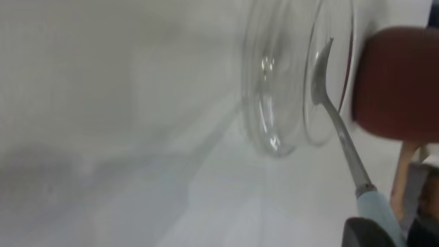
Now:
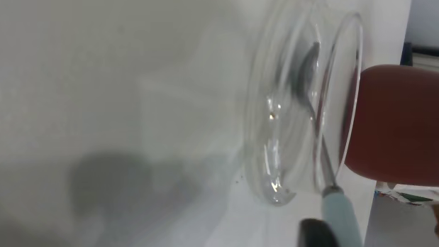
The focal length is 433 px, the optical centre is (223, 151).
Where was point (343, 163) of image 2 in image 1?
[354, 124]
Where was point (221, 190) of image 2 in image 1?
[218, 137]
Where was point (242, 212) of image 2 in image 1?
[241, 159]
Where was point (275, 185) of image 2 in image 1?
[273, 141]
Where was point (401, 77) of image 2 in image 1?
[409, 38]
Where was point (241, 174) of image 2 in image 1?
[238, 124]
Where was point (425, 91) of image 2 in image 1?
[432, 51]
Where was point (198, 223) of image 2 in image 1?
[196, 163]
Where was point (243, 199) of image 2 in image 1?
[241, 147]
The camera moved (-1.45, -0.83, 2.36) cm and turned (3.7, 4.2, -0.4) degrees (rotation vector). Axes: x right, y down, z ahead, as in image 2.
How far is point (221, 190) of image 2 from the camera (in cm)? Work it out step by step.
Same point in image 1: (218, 137)
Lens distortion: small
Without the rotation = (218, 137) rotated by (-3.7, -4.2, 0.4) degrees = (186, 165)
Parallax in x = 186 − 221 = -35 px
Pixels from centre = 186 − 223 = -37 px
Depth = (focal length × move right − pixels from centre × move ahead) ÷ parallax = (433 × (-1.45) − (-37) × 2.36) ÷ (-35) = (-627.85 − (-87.32)) ÷ (-35) = -540.53 ÷ (-35) = 15.4 cm
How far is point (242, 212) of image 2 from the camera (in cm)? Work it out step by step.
Same point in image 1: (241, 159)
Lens distortion: small
Without the rotation = (241, 159) rotated by (-3.7, -4.2, 0.4) degrees = (209, 187)
Parallax in x = 209 − 242 = -33 px
Pixels from centre = 209 − 223 = -14 px
Depth = (focal length × move right − pixels from centre × move ahead) ÷ parallax = (433 × (-1.45) − (-14) × 2.36) ÷ (-33) = (-627.85 − (-33.04)) ÷ (-33) = -594.81 ÷ (-33) = 18.0 cm
